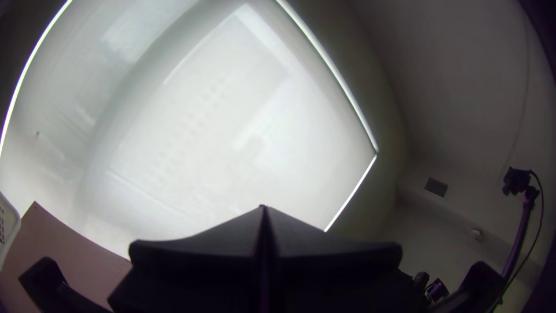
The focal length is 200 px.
I'm wondering how far the spot at pixel (341,176) is from the spot at pixel (249,183).
Options: 190.7 cm | 90.0 cm | 61.8 cm | 131.0 cm
Answer:
61.8 cm
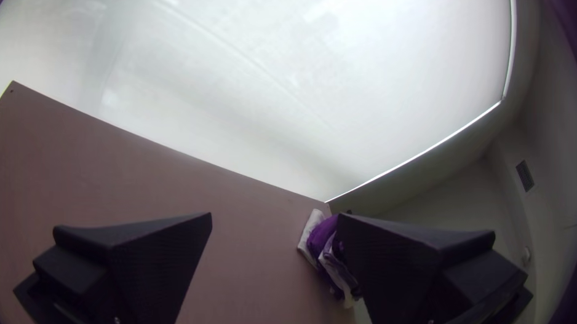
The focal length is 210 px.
I'm wondering how far the spot at pixel (168,126) is from the spot at pixel (411,114).
Options: 42.4 cm | 174.6 cm | 20.9 cm | 86.1 cm
Answer:
86.1 cm
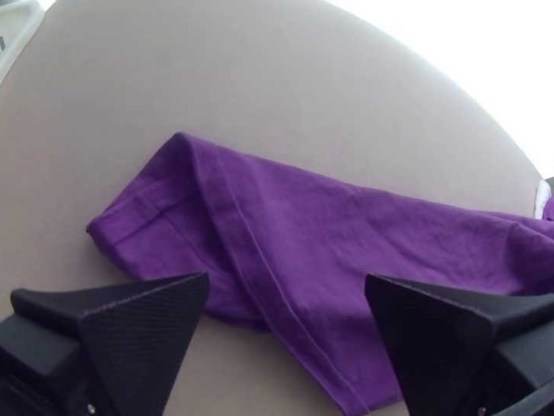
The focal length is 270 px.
I'm wondering how far the spot at pixel (215,321) is from the spot at pixel (242,369).
Options: 18.0 cm | 3.8 cm | 8.2 cm | 39.3 cm
Answer:
3.8 cm
